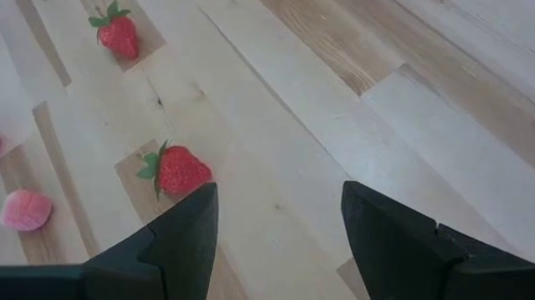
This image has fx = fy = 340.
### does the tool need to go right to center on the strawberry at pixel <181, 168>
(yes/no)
no

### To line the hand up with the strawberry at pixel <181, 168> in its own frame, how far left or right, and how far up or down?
left: 5.6cm and down: 4.1cm

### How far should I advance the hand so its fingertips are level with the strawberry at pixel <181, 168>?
10.5cm

